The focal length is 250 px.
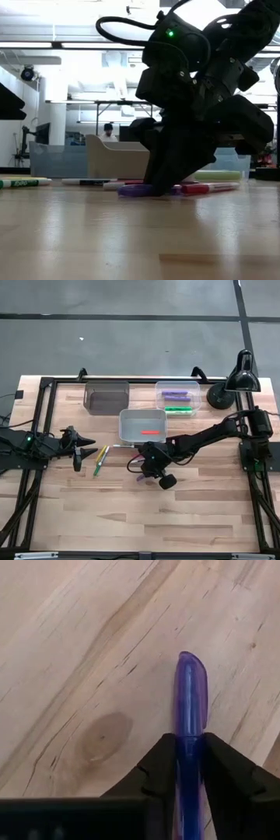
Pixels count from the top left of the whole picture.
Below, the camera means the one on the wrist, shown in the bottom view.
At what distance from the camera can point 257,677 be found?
0.302 feet

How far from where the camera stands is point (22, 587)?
0.346 ft

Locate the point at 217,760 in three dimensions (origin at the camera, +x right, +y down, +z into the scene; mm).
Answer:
(24, 19, 77)

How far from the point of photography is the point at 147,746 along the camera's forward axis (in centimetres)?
9.0

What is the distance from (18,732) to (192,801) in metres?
0.065

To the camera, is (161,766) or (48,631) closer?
(161,766)

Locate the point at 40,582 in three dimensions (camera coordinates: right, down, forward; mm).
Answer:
(-40, -47, 105)

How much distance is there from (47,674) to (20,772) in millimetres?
36

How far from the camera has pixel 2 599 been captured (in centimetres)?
10.5

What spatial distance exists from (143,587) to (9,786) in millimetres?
88

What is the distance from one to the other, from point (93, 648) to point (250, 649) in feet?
0.198

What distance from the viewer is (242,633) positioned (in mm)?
96

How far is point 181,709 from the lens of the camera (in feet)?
0.288

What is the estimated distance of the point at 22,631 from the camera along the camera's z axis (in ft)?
0.333

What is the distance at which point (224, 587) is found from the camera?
0.330ft

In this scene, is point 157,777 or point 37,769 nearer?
point 157,777
